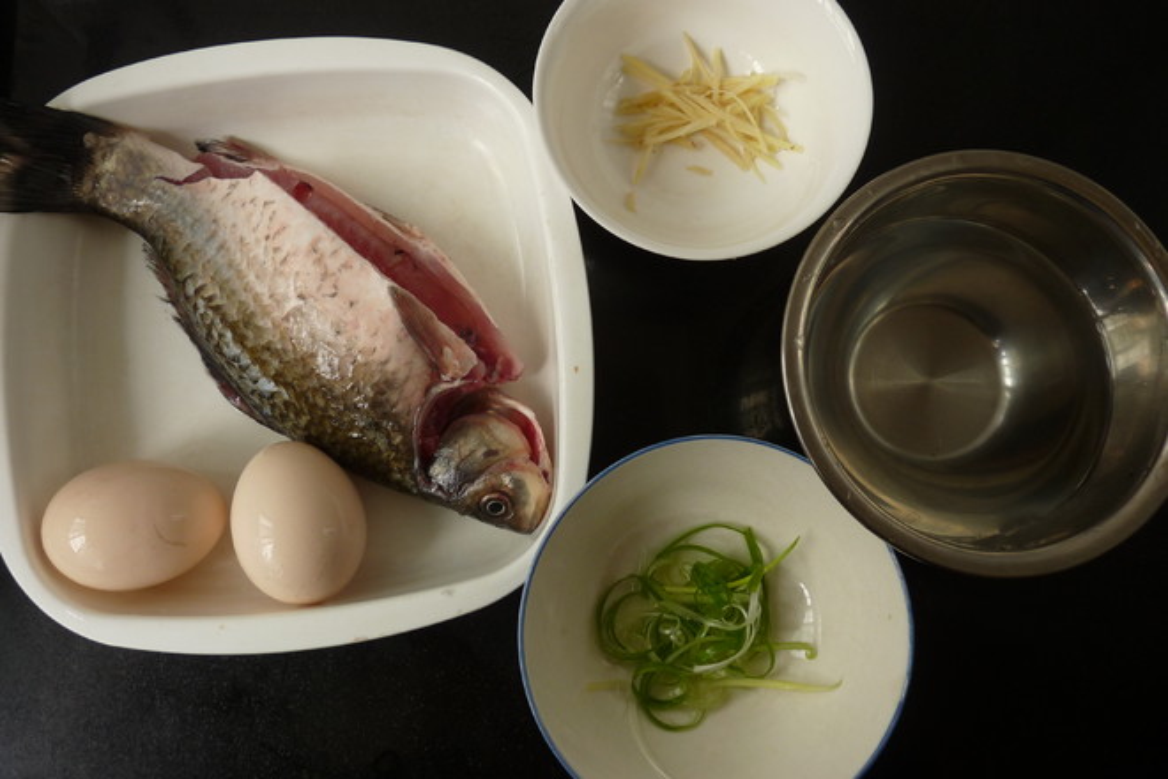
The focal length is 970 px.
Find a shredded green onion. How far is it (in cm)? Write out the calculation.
Position in the image: (696, 625)
Edges: (637, 705), (795, 539)
Size in the image = √((795 - 637)² + (705 - 539)²) = 229 px
Real size ≈ 6.8 cm
Depth = focal length · real size / size in the image = 970 · 6.8 / 229 = 28.8 cm
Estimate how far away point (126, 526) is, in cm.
28.9
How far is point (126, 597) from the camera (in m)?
0.305
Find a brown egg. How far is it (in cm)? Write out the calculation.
Position in the image: (131, 524)
Edges: (41, 539), (227, 509)
Size in the image = √((227 - 41)² + (539 - 509)²) = 188 px
Real size ≈ 5.7 cm
Depth = focal length · real size / size in the image = 970 · 5.7 / 188 = 29.4 cm
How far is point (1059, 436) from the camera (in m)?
0.277
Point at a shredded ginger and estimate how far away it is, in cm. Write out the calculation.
Position in the image: (703, 112)
Edges: (620, 101), (800, 147)
Size in the image = √((800 - 620)² + (147 - 101)²) = 186 px
Real size ≈ 6.0 cm
Depth = focal length · real size / size in the image = 970 · 6.0 / 186 = 31.3 cm
